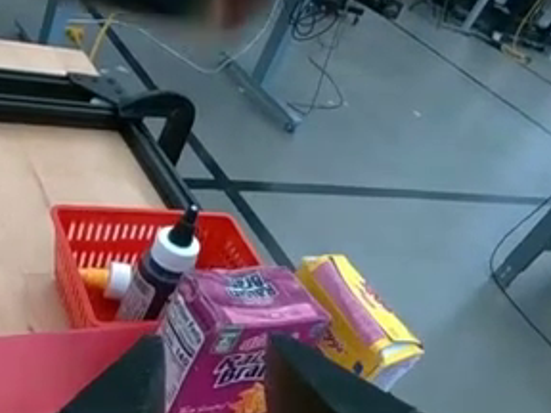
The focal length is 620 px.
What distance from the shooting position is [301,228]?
233.2cm

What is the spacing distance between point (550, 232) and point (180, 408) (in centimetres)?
249.6

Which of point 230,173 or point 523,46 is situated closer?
point 230,173

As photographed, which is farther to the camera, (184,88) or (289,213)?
(184,88)

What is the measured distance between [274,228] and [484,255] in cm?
105.5

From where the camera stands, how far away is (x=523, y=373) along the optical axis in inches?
86.78

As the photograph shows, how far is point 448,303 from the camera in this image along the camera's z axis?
93.25 inches

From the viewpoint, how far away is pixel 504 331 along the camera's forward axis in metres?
2.377

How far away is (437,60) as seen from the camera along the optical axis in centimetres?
520.7

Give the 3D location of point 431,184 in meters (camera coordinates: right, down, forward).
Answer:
(0.723, -0.098, 3.205)

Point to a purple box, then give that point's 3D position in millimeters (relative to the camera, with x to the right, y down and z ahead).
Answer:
[230, 345], at (-22, 67, 300)

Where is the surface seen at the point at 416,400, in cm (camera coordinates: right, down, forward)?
(39.0, 55.5, 184.2)

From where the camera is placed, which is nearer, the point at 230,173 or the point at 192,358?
the point at 192,358

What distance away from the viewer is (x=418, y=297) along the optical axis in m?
2.301

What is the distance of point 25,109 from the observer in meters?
0.573

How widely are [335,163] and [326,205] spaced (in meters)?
0.427

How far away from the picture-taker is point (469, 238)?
9.477ft

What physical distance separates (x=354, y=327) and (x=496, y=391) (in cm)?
190.1
